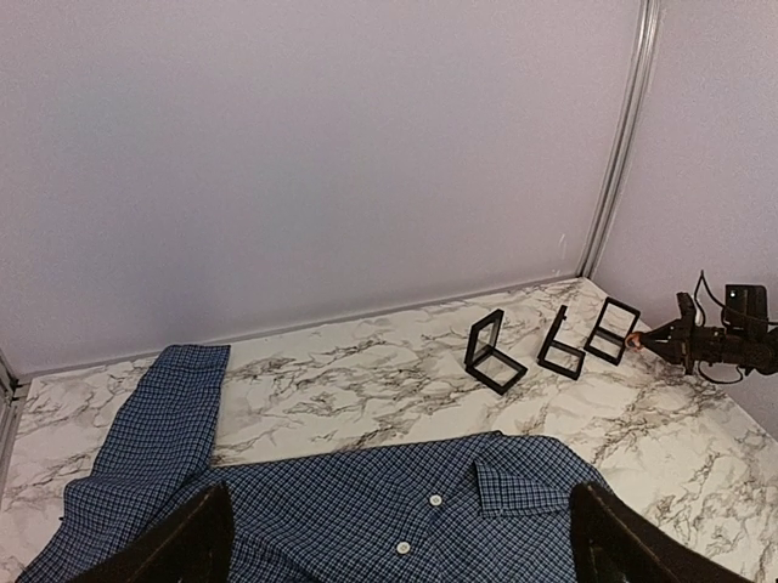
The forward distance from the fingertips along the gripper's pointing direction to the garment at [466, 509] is 20.1 cm.
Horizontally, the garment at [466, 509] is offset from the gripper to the right.
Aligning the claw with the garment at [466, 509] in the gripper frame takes 7.1 cm to the right and 27.9 cm down.
